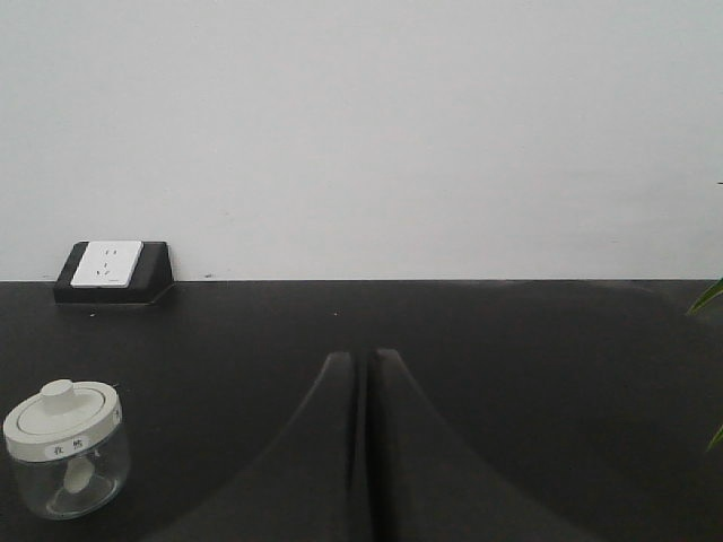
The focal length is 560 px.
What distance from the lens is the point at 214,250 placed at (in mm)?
878

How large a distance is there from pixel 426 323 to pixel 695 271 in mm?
439

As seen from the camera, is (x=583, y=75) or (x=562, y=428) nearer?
(x=562, y=428)

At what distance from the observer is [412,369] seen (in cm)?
61.7

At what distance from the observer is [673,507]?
42.4cm

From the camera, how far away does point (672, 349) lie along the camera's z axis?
0.65 metres

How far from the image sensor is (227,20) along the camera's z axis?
0.75 metres

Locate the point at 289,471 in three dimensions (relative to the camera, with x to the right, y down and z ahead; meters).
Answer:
(-0.011, 0.030, 0.075)

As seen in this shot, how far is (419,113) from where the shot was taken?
0.78m

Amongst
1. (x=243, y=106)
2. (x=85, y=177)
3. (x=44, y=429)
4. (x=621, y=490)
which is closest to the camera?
(x=44, y=429)

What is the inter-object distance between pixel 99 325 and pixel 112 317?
0.078ft

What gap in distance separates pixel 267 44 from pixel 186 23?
0.368ft

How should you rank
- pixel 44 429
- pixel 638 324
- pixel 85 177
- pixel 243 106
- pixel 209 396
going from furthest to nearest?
pixel 85 177 > pixel 243 106 > pixel 638 324 > pixel 209 396 > pixel 44 429

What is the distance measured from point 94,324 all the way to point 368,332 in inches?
14.70

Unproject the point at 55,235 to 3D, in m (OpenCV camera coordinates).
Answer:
(-0.498, -0.028, 0.889)

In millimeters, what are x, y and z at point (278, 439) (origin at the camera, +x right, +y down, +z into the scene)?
(-14, 29, 85)

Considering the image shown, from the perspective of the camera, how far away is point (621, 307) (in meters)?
0.76

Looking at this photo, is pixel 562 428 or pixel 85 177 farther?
pixel 85 177

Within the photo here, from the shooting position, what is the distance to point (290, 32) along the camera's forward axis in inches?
29.69

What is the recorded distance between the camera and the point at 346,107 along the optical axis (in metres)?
0.79

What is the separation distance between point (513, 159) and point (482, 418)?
1.338 ft

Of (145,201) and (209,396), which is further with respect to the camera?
(145,201)

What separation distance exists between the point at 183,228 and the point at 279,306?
21.6 cm
